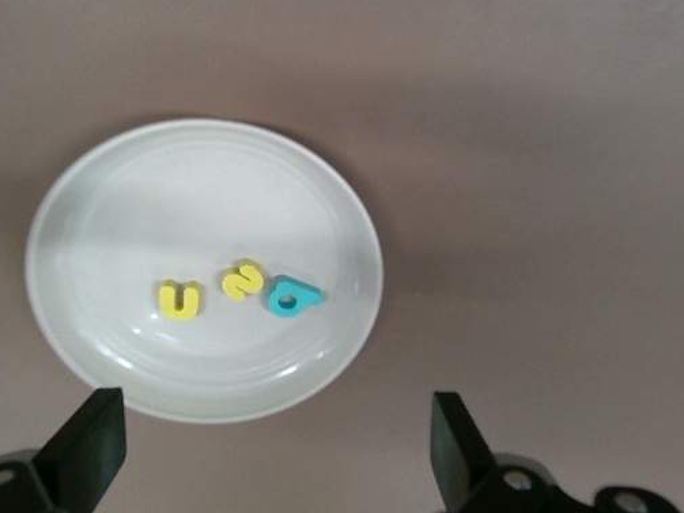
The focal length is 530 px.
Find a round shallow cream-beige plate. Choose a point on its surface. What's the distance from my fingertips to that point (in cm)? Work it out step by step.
Where the fingertips would meet: pixel (282, 403), depth ≈ 16.4 cm
Round shallow cream-beige plate: pixel (206, 270), depth ≈ 31.9 cm
Forward = object depth - fingertip depth = 31.9 - 16.4 = 15.5 cm
Right of the fingertips ≈ -5.7 cm
Down from the fingertips ≈ -2.4 cm
Straight-line distance = √(forward² + right² + down²) = √(15.5² + (-5.7)² + (-2.4)²) = 16.7 cm
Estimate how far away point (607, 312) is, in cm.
36.0
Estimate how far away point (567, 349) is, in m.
0.369
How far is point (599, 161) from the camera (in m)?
0.315
